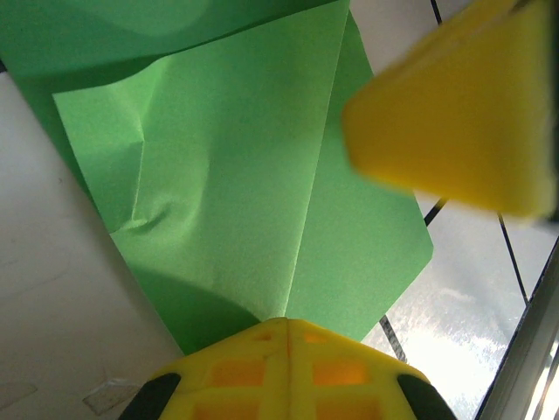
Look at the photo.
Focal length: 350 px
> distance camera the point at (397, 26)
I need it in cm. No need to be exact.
13
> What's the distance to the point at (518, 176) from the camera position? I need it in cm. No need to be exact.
5
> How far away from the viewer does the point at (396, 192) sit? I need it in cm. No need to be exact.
13
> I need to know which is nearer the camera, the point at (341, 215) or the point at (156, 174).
point at (156, 174)
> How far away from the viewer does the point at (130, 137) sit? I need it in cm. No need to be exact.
7
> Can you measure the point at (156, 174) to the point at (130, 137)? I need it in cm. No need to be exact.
1
